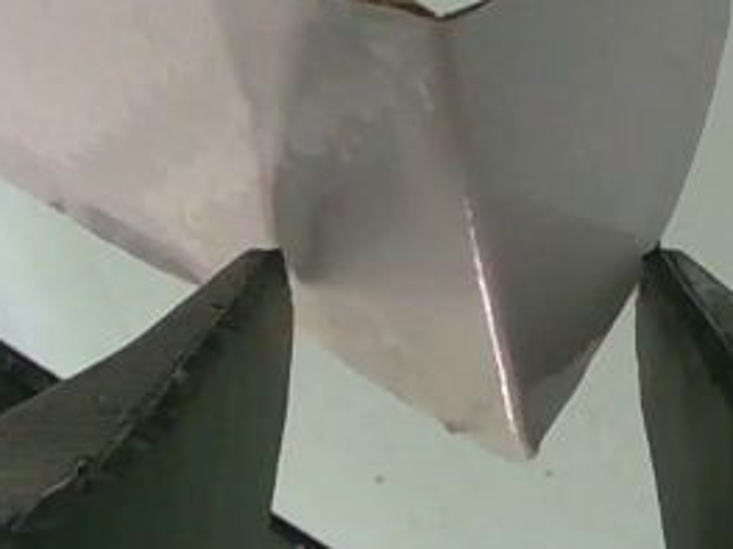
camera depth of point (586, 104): 12.4 centimetres
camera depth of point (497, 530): 32.8 centimetres
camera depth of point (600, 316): 14.1 centimetres
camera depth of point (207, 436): 10.2 centimetres
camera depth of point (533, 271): 12.6 centimetres
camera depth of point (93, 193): 17.9 centimetres
